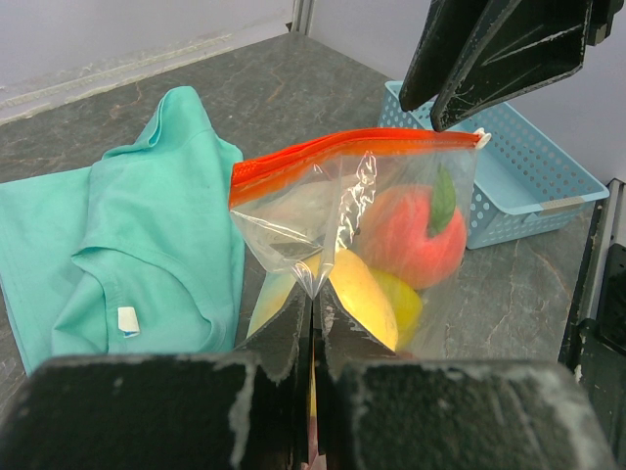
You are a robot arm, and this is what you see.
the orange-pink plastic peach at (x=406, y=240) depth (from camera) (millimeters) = 241
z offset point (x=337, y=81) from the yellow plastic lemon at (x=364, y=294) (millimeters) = 547
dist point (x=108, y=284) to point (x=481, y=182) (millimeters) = 533
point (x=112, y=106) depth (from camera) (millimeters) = 553
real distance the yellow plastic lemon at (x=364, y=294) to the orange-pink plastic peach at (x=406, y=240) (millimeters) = 62
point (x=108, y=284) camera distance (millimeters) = 331
